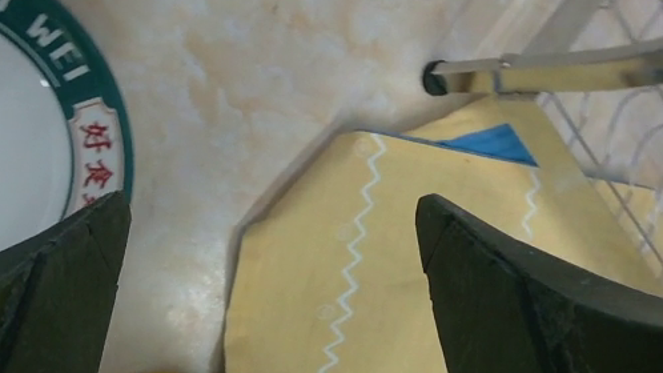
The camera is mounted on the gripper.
The camera is separated from the yellow cloth at x=336, y=369 by 32.3 centimetres.
Centering the tool tip on the yellow cloth at x=336, y=369 calls for a sideways translation of 4.0 centimetres right.
